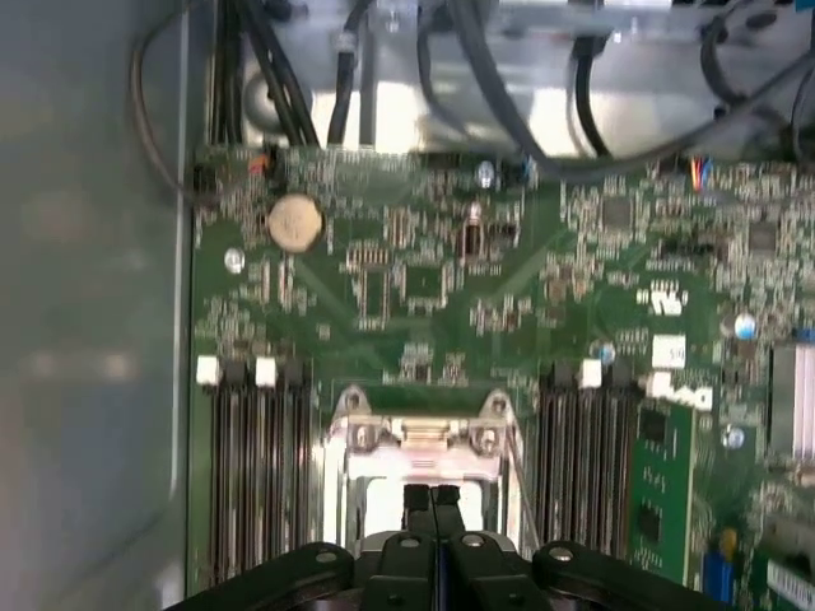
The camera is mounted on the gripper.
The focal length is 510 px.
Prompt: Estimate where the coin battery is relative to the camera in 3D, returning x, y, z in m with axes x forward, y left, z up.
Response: (0.187, 0.040, 0.033)

